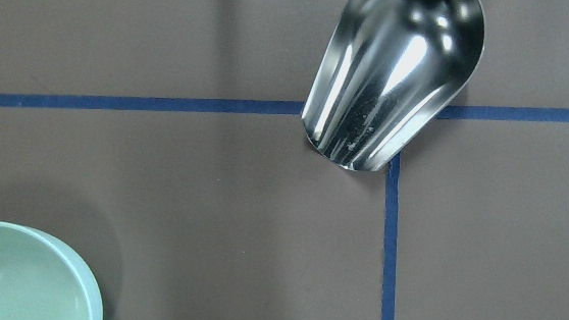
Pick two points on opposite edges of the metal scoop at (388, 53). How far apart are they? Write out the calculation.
Actual span ≈ 9.4 cm
Edge pixels: (336, 30), (461, 87)
Span in the image = √((461 − 336)² + (87 − 30)²) = 137 px
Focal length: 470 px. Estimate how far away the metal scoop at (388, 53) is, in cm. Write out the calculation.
Distance from the camera = focal length × actual span ÷ span in the image = 470 × 9.4 ÷ 137 = 32.2 cm
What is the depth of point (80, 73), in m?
0.360
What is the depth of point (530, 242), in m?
0.355
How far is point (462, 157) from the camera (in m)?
0.354
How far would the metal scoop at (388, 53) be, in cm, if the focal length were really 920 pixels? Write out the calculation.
Distance from the camera = focal length × actual span ÷ span in the image = 920 × 9.4 ÷ 137 = 63.1 cm
